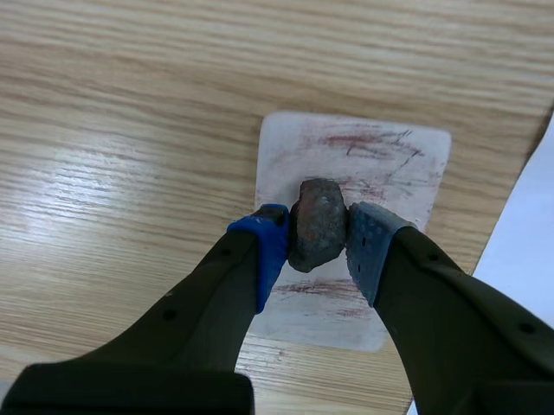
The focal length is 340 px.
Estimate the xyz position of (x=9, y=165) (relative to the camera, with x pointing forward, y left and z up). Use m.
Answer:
(0.140, 0.112, 0.020)

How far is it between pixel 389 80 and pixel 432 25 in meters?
0.02

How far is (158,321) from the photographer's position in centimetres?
7.1

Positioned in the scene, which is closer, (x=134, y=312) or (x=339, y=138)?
(x=339, y=138)

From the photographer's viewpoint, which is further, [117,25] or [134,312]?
[134,312]

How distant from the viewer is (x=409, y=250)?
0.311 feet

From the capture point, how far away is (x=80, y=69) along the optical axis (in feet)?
0.39

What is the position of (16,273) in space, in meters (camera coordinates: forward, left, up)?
(0.167, 0.130, -0.030)

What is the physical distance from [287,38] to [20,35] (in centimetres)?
9.3

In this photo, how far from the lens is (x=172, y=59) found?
11.6cm

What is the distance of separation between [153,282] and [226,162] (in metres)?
0.07

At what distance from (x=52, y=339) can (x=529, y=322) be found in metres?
0.22

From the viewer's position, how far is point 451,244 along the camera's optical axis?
13.9cm

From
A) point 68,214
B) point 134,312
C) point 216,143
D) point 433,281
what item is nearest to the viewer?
point 433,281

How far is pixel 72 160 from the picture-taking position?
136 mm

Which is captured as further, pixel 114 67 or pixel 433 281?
pixel 114 67

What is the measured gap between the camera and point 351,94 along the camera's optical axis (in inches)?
4.58

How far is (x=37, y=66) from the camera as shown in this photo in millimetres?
121

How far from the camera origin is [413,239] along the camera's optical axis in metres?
0.10

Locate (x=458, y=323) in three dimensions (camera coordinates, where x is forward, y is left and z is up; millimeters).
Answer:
(77, -40, -25)

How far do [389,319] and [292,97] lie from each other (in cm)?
8.1

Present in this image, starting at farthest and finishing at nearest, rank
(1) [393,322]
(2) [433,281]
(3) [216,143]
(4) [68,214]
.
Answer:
1. (4) [68,214]
2. (3) [216,143]
3. (1) [393,322]
4. (2) [433,281]
